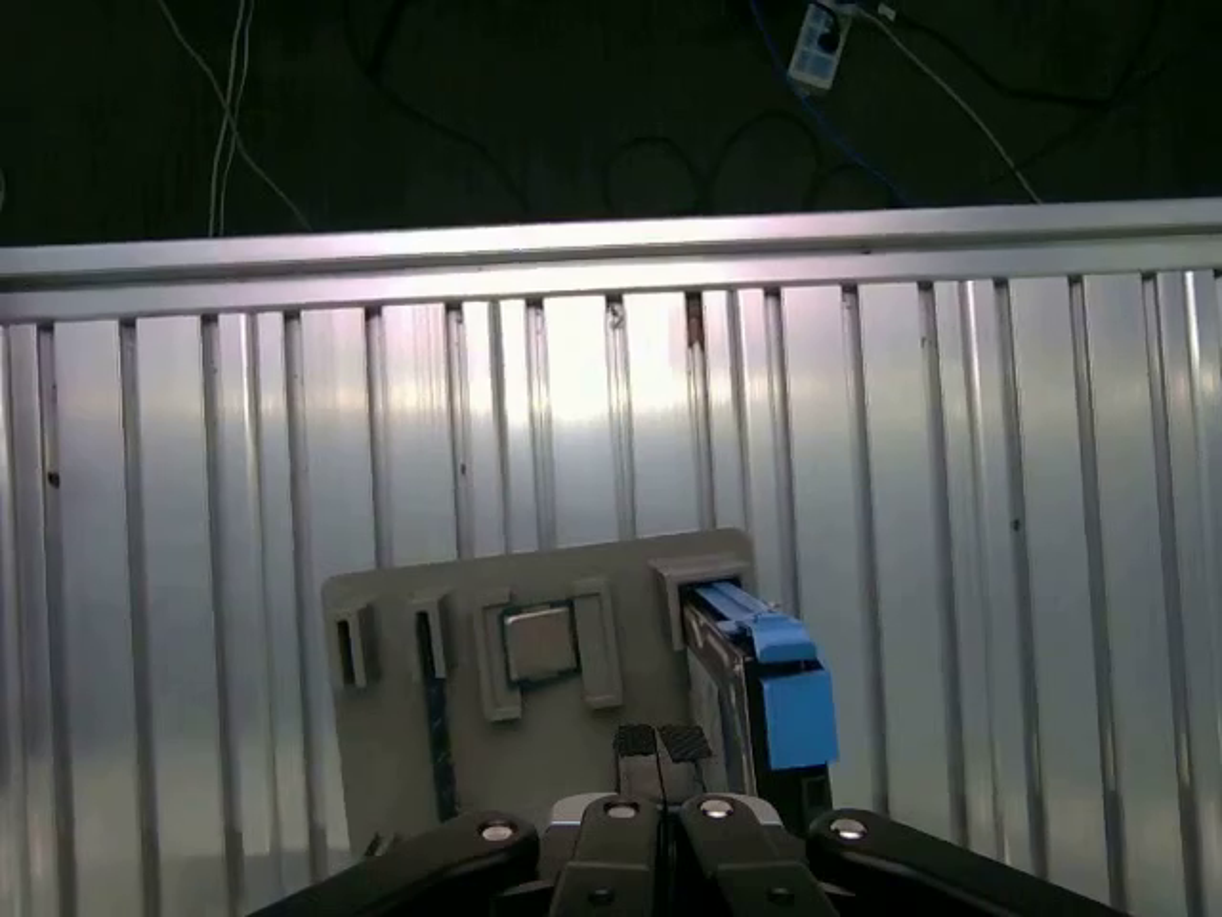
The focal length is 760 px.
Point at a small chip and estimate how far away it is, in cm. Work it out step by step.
Location: (541, 644)
Edges: (535, 607), (545, 681)
Span in pixels = sqrt((545 - 535)**2 + (681 - 607)**2) = 75 px
Physical span ~ 3.5 cm
Distance = focal length * physical span / span in pixels = 760 * 3.5 / 75 = 35.5 cm
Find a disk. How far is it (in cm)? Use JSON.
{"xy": [781, 698], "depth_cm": 21.6}
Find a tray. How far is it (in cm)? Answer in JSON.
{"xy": [394, 763], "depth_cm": 36.0}
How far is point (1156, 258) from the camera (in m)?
0.391
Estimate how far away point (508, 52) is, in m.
1.208
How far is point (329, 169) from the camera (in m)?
1.193
